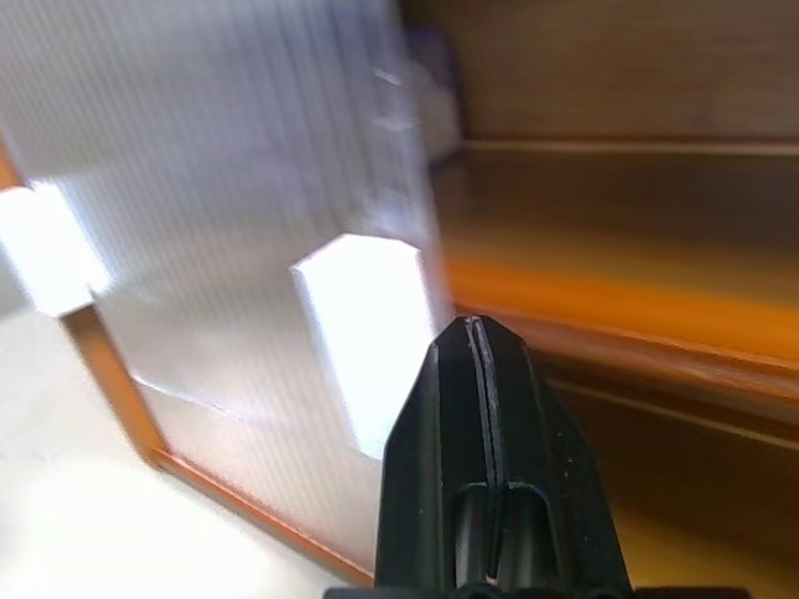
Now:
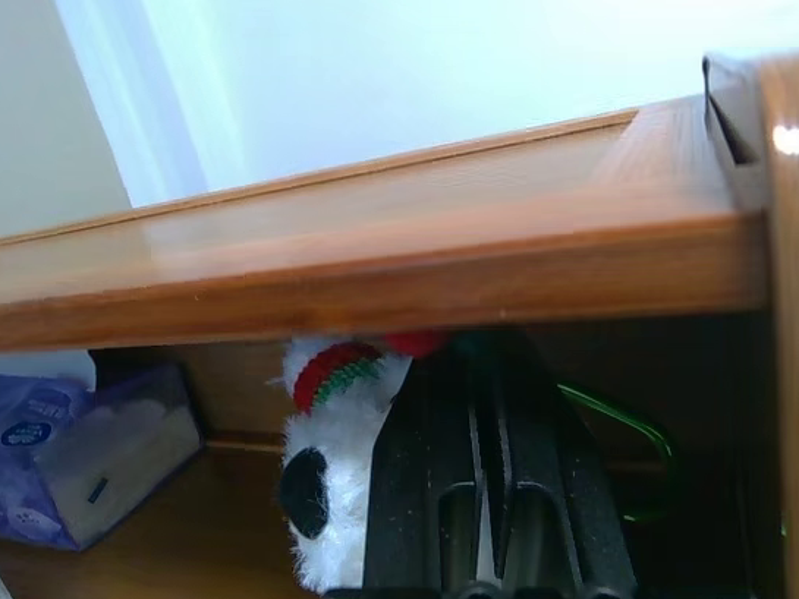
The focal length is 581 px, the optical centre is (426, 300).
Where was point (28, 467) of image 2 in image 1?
hidden
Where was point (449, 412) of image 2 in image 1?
on the gripper
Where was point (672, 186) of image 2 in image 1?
out of view
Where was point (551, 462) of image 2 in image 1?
on the gripper
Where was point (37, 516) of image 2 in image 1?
hidden
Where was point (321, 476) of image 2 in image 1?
out of view
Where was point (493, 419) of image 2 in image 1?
on the gripper
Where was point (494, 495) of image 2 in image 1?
on the gripper
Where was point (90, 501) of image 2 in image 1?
hidden
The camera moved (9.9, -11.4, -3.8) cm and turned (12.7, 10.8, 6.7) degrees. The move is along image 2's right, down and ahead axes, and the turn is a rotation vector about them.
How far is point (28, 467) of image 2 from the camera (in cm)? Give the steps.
Same point in image 1: hidden, so can't triangulate
Depth by eye ≈ 30.4 cm
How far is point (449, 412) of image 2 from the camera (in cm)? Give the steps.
Same point in image 1: it moves with the camera, so can't triangulate
Depth by eye ≈ 8.1 cm
